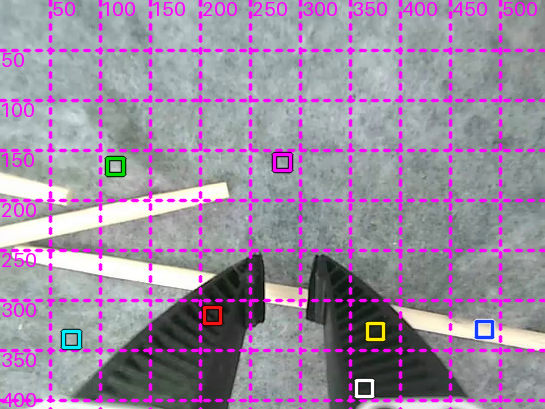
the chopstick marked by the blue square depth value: 135 millimetres
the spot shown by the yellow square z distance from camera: 97 millimetres
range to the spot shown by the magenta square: 128 millimetres
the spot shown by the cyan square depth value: 142 millimetres
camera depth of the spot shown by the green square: 127 millimetres
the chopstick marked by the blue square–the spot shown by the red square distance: 87 millimetres
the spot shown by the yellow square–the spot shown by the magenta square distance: 54 millimetres
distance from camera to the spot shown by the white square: 82 millimetres
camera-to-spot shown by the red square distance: 101 millimetres
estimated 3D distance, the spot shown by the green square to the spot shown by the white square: 88 millimetres
